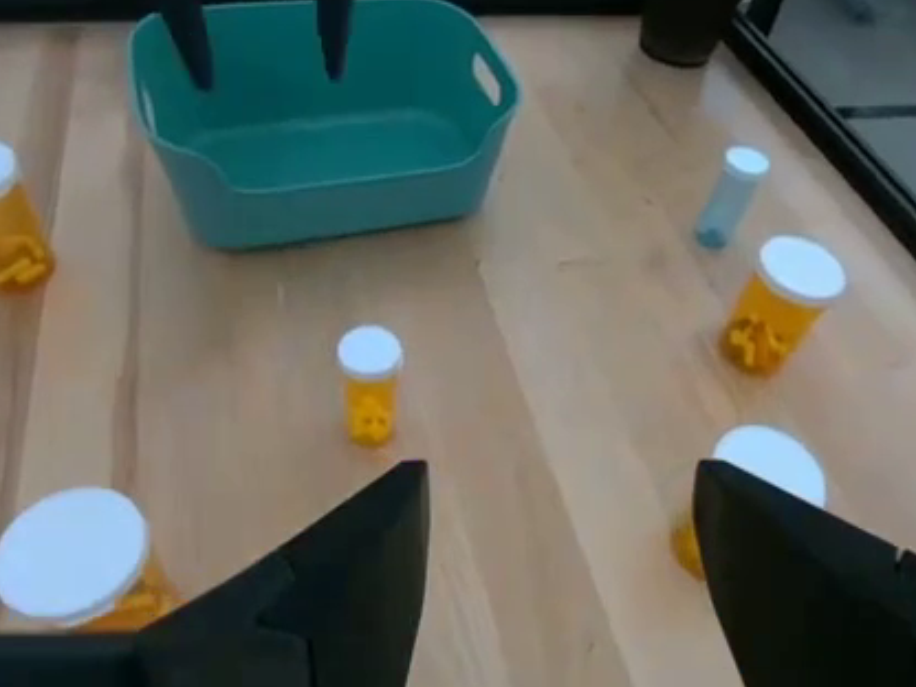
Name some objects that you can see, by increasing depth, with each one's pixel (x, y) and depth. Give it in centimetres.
- orange pill bottle: [371, 360]; 29.9 cm
- orange pill bottle: [793, 280]; 35.5 cm
- light blue vial: [743, 168]; 42.0 cm

